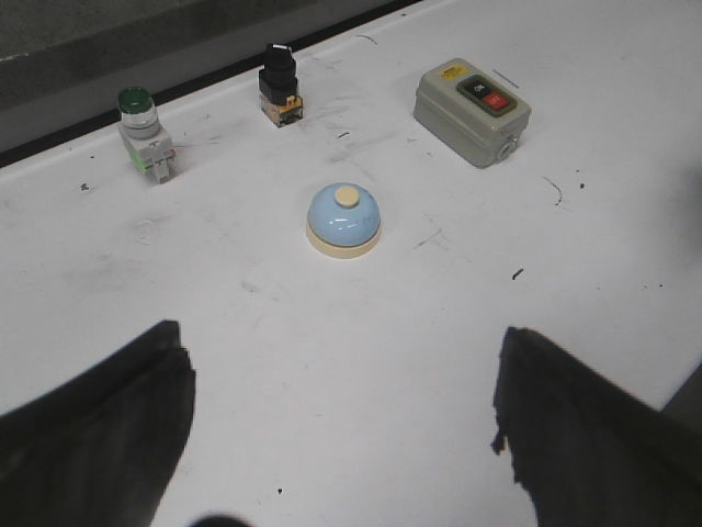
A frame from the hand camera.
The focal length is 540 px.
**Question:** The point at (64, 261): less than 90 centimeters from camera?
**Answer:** Yes

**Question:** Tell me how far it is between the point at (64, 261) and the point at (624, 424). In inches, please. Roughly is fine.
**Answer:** 17

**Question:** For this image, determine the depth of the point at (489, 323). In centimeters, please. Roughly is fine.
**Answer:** 41

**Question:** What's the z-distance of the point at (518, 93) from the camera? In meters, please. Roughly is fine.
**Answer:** 0.58

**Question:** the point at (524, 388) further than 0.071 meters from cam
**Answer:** Yes

